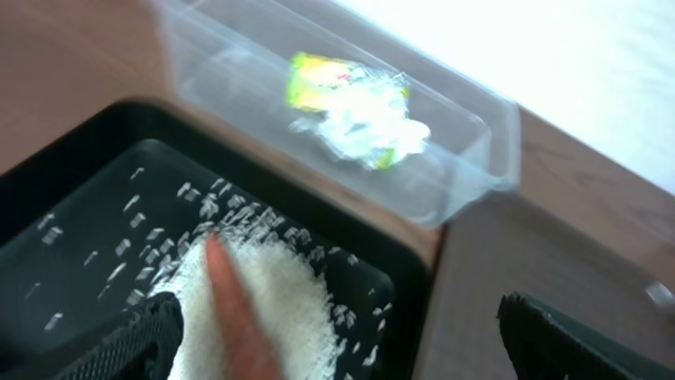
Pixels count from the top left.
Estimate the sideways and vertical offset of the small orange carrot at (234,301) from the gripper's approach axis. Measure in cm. Left: 6.7 cm, then down: 8.8 cm.
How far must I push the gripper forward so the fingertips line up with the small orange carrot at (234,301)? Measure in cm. Approximately 9.4 cm.
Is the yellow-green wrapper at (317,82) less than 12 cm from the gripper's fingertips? No.
